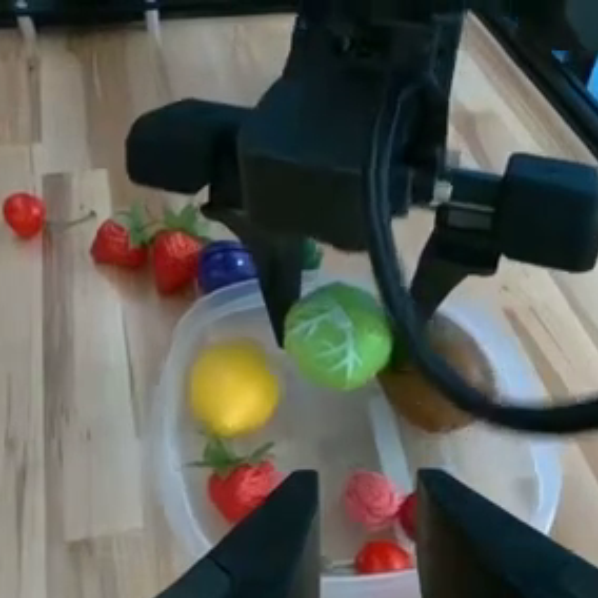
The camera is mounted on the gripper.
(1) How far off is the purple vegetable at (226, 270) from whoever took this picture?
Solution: about 389 mm
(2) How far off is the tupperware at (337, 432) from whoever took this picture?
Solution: about 354 mm
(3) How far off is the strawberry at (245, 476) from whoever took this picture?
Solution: about 313 mm
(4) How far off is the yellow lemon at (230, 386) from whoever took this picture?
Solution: about 324 mm
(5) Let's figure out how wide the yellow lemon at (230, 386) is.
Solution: about 42 mm
